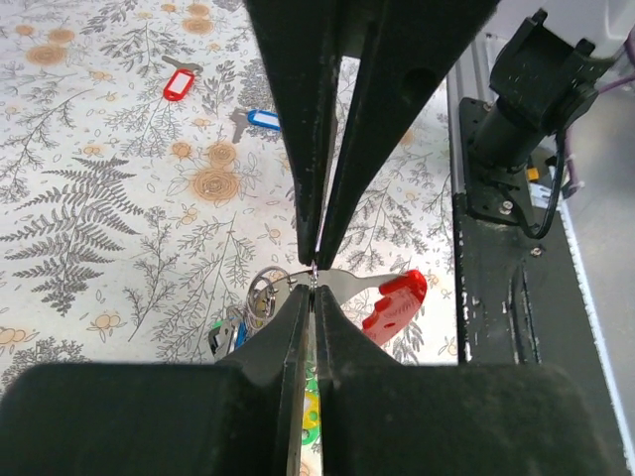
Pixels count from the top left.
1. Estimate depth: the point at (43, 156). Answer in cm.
34.8 centimetres
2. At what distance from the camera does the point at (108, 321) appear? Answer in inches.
10.9 inches
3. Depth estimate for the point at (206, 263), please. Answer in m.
0.316 metres
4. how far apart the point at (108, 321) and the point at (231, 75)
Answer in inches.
12.5 inches
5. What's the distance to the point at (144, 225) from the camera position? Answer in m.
0.326 metres
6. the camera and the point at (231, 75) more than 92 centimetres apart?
nope
